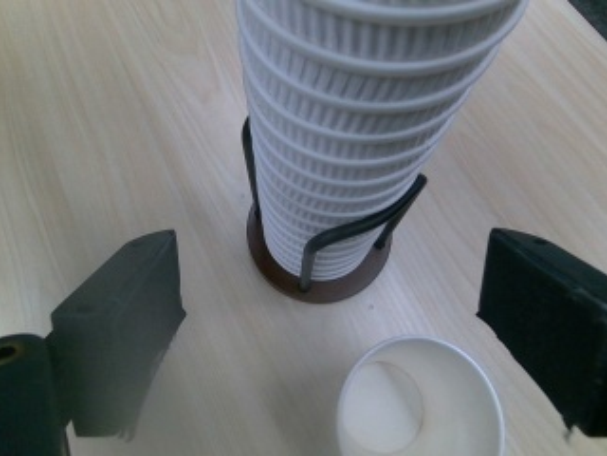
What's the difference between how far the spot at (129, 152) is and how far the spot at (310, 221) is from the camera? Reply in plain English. 14.5 cm more distance.
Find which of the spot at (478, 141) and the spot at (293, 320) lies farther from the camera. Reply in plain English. The spot at (478, 141) sits farther back.
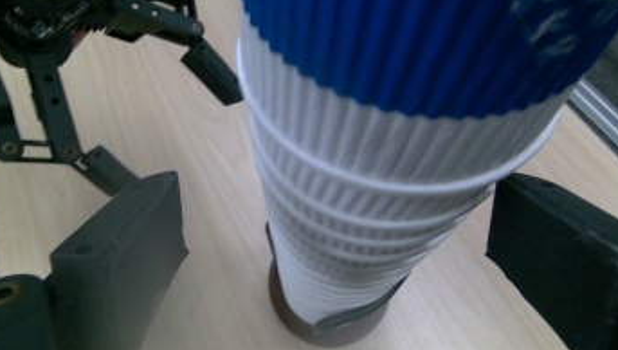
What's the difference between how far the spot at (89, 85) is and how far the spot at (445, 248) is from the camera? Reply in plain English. 7.7 cm more distance.
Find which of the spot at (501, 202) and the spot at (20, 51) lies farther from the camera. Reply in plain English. The spot at (20, 51) sits farther back.
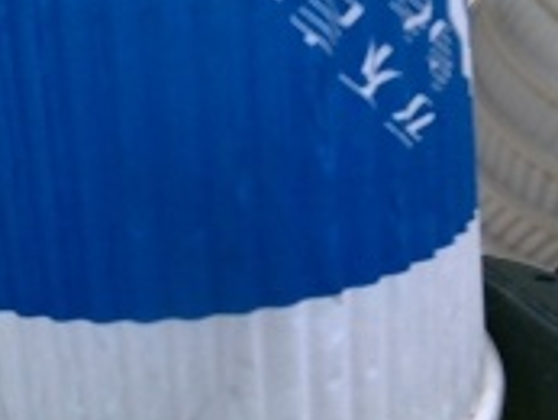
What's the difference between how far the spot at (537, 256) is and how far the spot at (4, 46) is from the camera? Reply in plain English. 11.9 cm more distance.
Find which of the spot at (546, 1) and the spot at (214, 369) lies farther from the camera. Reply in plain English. The spot at (546, 1) sits farther back.
